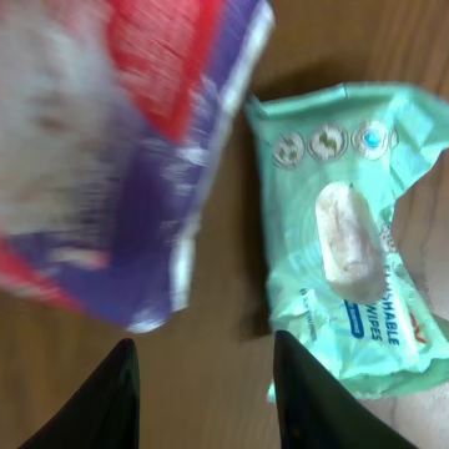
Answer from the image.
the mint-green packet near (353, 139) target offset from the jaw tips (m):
0.053 right; 0.040 up; 0.064 forward
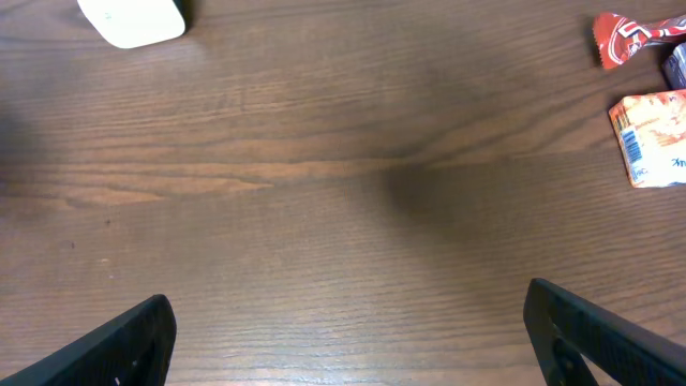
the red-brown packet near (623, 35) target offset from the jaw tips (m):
0.238 right; 0.070 up; 0.250 forward
